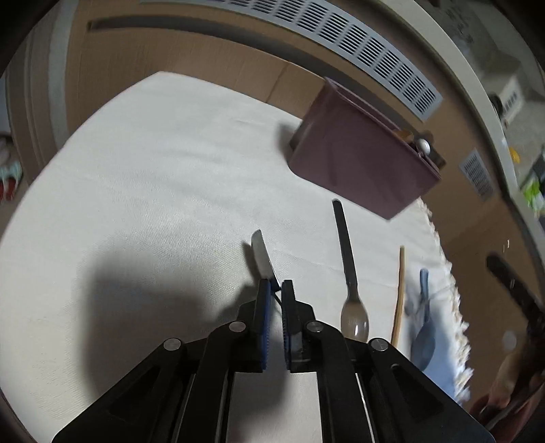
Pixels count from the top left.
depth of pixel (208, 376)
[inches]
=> 2.0 in
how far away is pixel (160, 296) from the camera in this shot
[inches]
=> 4.3 in
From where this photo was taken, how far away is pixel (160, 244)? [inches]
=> 4.9 in
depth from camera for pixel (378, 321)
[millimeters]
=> 169 mm
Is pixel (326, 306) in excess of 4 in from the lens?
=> yep
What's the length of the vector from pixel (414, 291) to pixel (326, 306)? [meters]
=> 0.153 m
